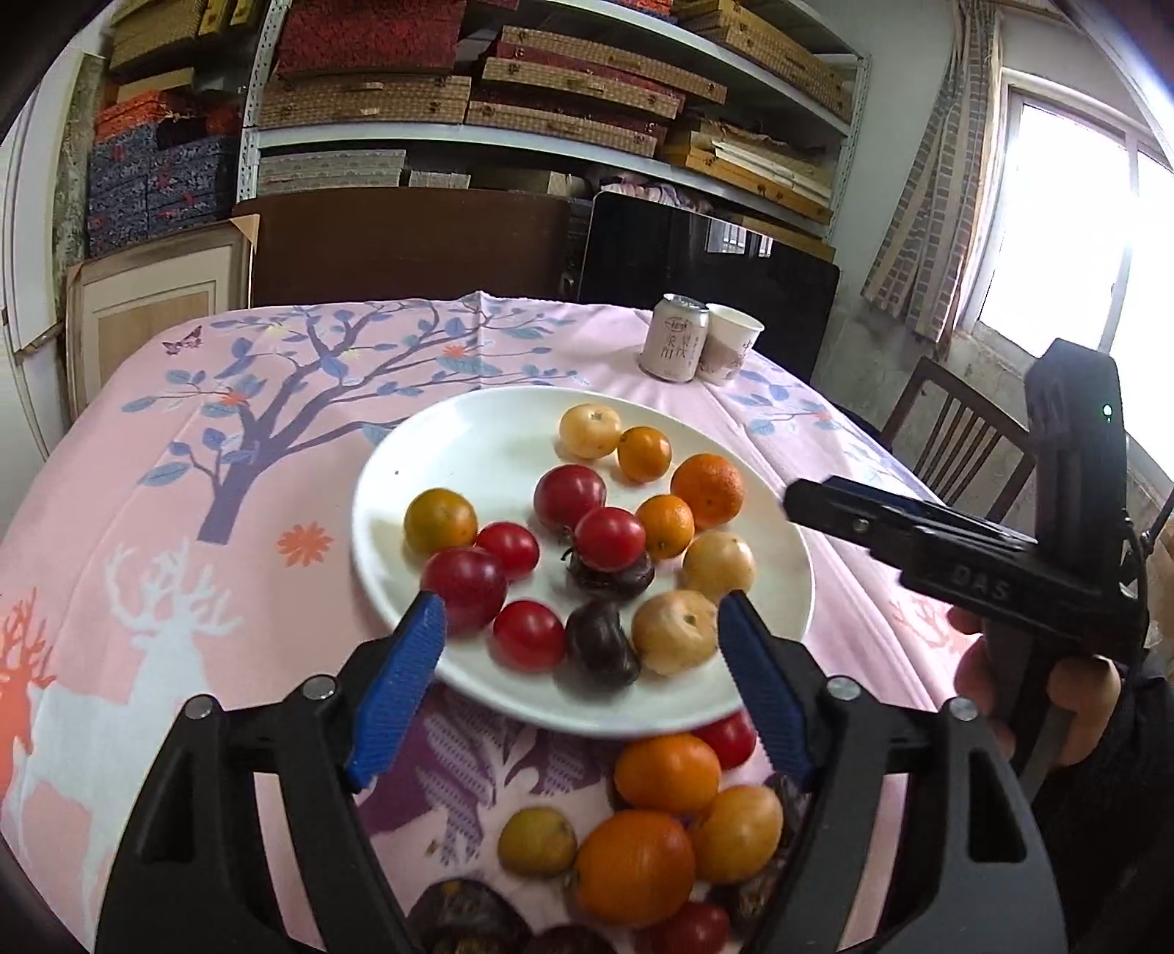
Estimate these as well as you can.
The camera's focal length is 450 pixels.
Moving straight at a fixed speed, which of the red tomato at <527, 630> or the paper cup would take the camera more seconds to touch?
the paper cup
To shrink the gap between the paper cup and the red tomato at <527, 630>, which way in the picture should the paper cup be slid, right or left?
left
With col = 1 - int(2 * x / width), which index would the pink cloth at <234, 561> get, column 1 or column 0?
column 1
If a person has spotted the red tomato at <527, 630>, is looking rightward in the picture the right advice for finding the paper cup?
yes
